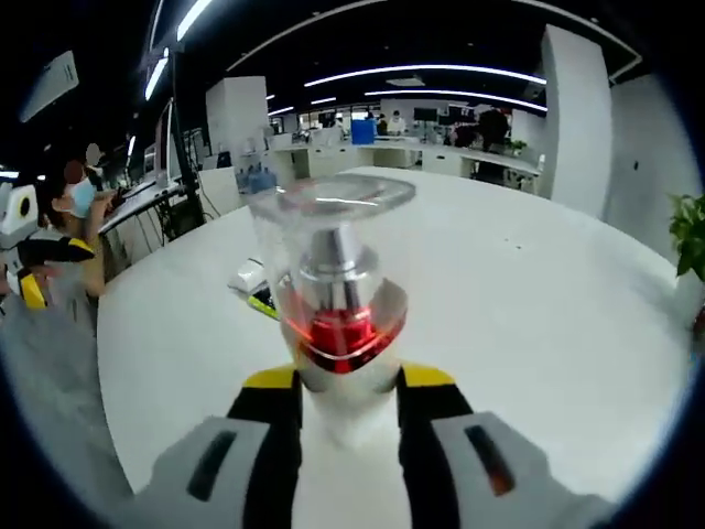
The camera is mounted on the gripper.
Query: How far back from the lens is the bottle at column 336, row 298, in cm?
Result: 6.2 centimeters.
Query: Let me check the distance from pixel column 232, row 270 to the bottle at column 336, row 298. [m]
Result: 0.327 meters.
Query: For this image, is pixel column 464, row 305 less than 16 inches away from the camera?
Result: Yes.
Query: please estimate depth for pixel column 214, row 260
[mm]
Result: 364 millimeters.
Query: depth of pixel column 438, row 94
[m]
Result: 4.196 meters.
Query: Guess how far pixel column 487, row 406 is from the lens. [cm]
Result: 13.6 centimeters.
